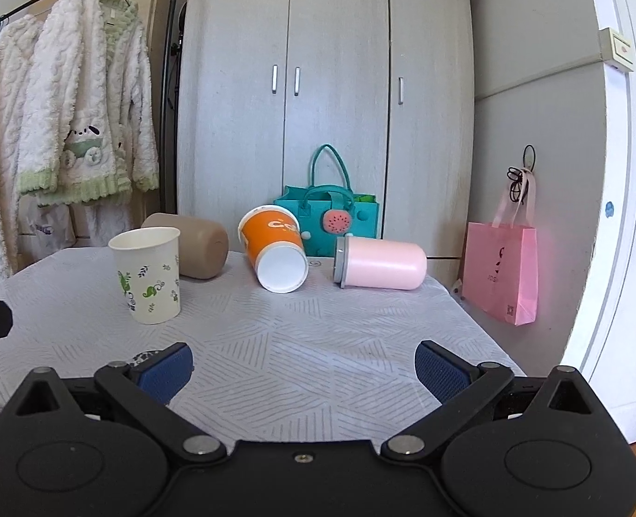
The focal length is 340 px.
Say which is more distant from the camera: point (x=248, y=364) or point (x=304, y=133).
A) point (x=248, y=364) B) point (x=304, y=133)
B) point (x=304, y=133)

What's the camera depth reading for point (x=287, y=248)?
A) 38.1 centimeters B) 22.2 centimeters
A) 38.1 centimeters

At what distance from the camera does point (x=212, y=212) appear?
A) 56.9 centimeters B) 29.4 centimeters C) 110.2 centimeters D) 15.2 centimeters
C) 110.2 centimeters

Which of these is closer to the viewer: point (x=104, y=13) or point (x=464, y=283)?
A) point (x=464, y=283) B) point (x=104, y=13)
B) point (x=104, y=13)

So how far away from us is point (x=375, y=54) in this picture?
A) 58.6 centimeters B) 103.0 centimeters
B) 103.0 centimeters

Estimate the true distance between point (x=287, y=248) and point (x=375, y=54).
A) 97.5 centimeters B) 62.1 centimeters
A) 97.5 centimeters

